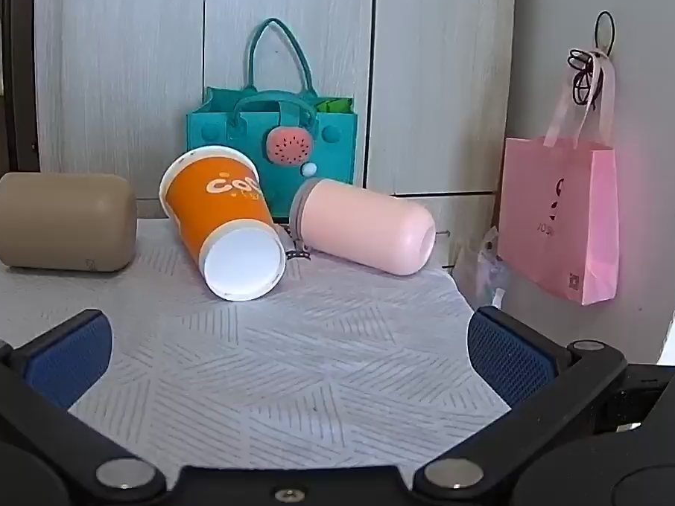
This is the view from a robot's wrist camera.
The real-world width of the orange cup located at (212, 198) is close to 6.7 cm.
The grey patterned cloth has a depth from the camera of 31.7 cm.
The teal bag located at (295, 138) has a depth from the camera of 93.7 cm.
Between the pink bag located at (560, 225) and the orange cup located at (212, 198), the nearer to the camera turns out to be the orange cup.
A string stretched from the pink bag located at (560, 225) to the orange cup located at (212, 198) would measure 72.1 cm.
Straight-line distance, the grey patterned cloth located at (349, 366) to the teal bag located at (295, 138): 64.9 cm.
